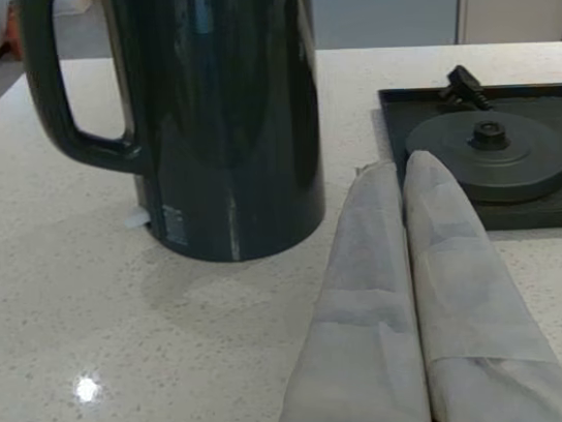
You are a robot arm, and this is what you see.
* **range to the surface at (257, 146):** 452 mm
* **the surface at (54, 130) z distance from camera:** 428 mm
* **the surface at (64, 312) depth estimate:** 457 mm
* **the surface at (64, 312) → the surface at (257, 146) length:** 168 mm
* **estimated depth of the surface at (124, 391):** 395 mm
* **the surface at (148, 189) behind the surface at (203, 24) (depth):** 77 mm
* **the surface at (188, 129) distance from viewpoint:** 441 mm
